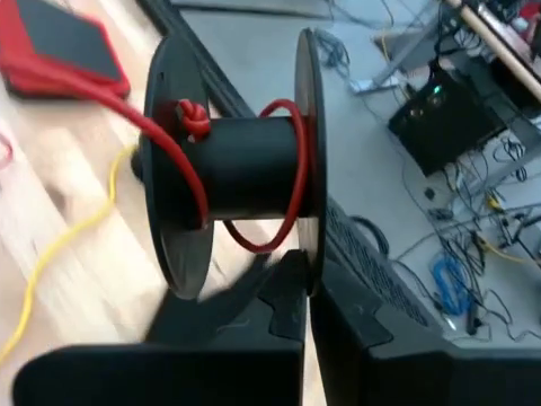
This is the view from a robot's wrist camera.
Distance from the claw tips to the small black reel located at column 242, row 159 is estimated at 0.037 m.
